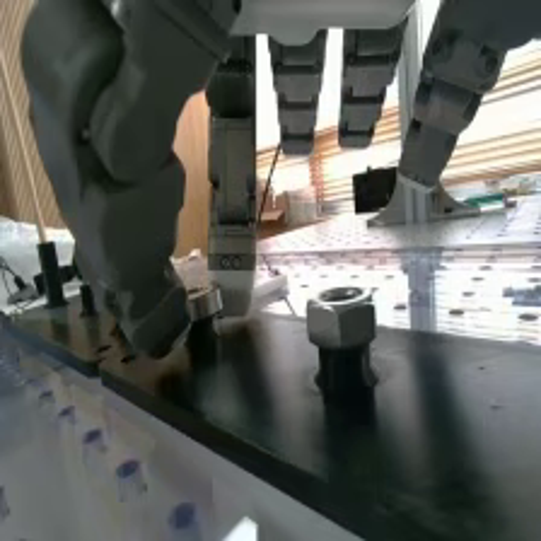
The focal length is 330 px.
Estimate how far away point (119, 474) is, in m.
0.085
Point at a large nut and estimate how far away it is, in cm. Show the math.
Location: (341, 317)
Opposite edges: (307, 318), (373, 318)
Apparent span = 373 - 307 = 66 px
Actual span ≈ 1.7 cm
Distance from the camera = focal length × actual span / apparent span = 330 × 1.7 / 66 = 8.5 cm
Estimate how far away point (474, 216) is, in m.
0.417
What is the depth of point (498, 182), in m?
1.901
